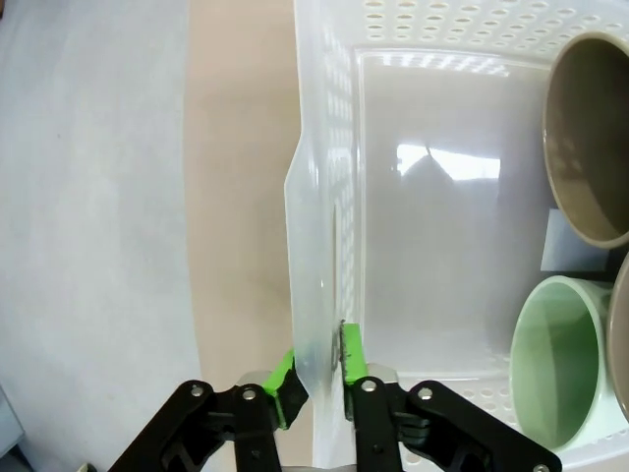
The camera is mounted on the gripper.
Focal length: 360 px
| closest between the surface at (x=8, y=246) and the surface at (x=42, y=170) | the surface at (x=42, y=170) |
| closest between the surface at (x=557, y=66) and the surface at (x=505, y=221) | the surface at (x=557, y=66) |
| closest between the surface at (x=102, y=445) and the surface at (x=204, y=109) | the surface at (x=204, y=109) |
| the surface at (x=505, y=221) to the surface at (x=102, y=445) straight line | 178.3 cm |
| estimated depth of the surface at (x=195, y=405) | 9.4 cm |
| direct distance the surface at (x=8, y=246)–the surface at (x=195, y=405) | 153.9 cm |
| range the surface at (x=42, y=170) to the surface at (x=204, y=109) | 111.3 cm |
